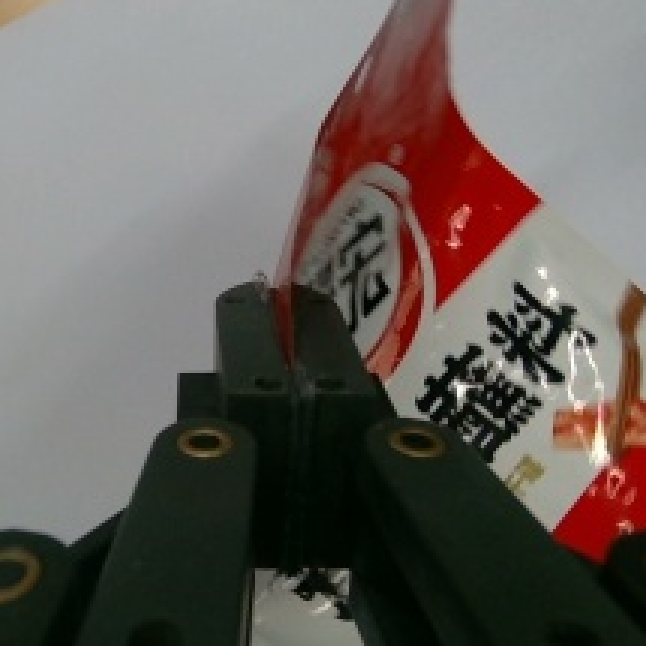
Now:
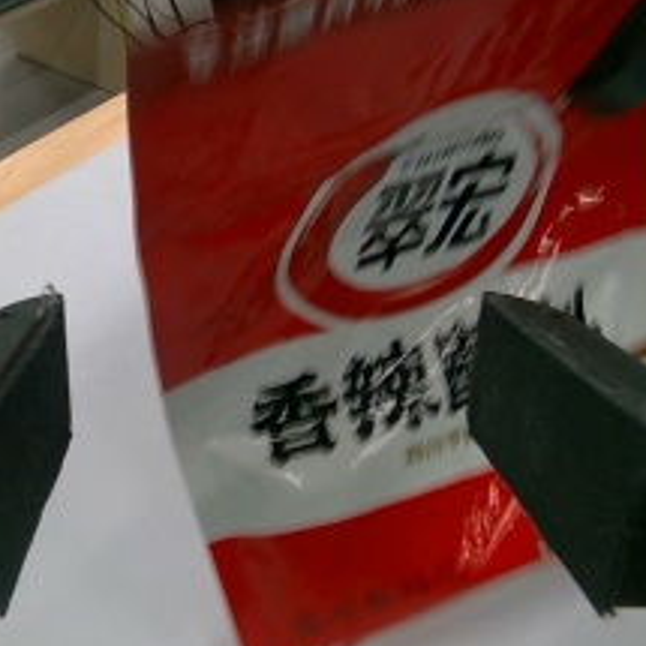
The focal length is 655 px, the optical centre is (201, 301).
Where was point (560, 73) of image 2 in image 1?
moved
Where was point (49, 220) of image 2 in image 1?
out of view
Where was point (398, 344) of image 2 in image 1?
moved
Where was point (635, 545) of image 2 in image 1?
on the gripper
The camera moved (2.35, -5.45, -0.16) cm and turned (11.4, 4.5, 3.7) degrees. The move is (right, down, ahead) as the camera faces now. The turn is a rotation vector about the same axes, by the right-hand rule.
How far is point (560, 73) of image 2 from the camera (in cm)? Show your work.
Match in image 1: it moved, so can't triangulate
Depth ≈ 15.4 cm
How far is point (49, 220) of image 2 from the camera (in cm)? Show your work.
Match in image 1: out of view, so can't triangulate
Depth ≈ 41.8 cm
